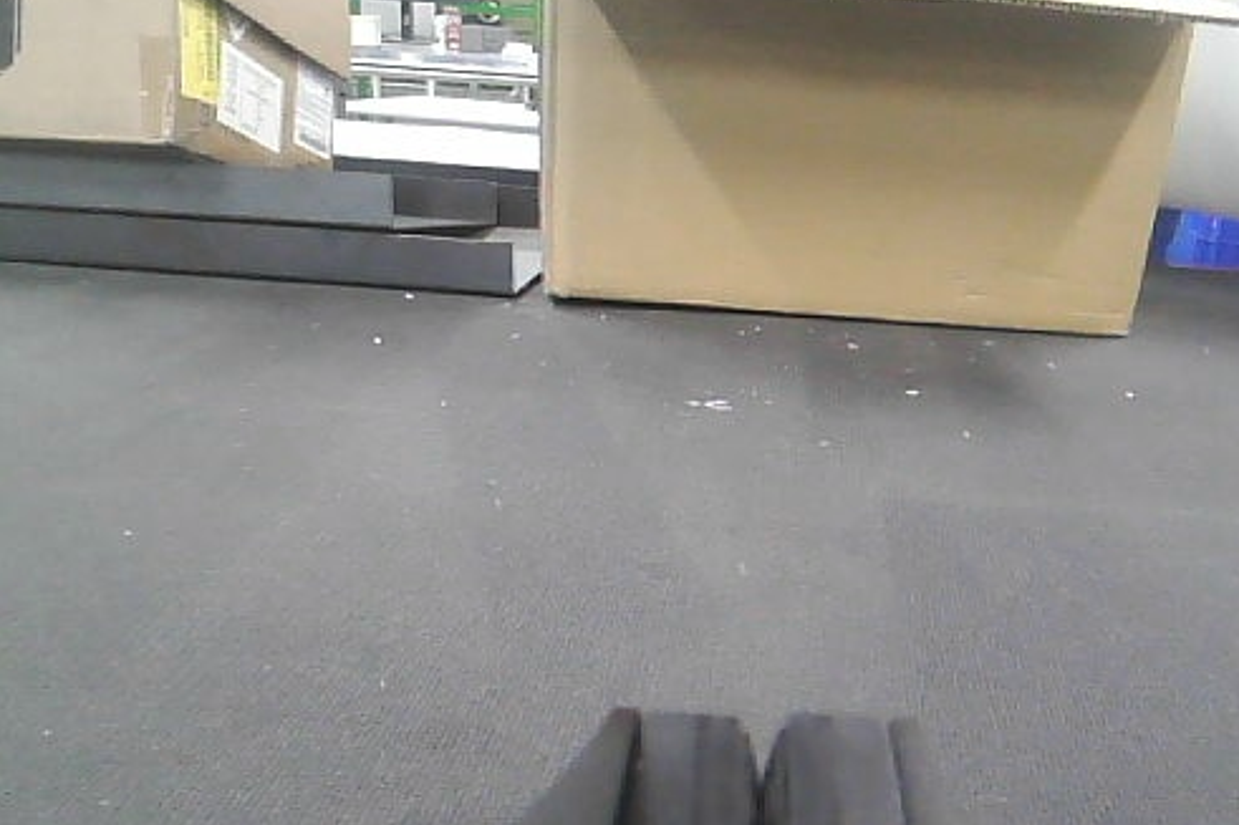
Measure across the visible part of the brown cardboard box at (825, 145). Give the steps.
Real size ≈ 43.5 cm
Edge pixels: (547, 132), (1165, 161)
Size in pixels = √((1165 − 547)² + (161 − 132)²) = 619 px
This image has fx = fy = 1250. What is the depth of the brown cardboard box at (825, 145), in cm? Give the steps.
Depth = focal length × real size ÷ size in pixels = 1250 × 43.5 ÷ 619 = 87.8 cm
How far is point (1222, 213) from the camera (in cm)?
116.9
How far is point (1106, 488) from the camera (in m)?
0.626
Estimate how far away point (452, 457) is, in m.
0.604
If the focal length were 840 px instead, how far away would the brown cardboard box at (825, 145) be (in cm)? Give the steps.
Depth = focal length × real size ÷ size in pixels = 840 × 43.5 ÷ 619 = 59.0 cm
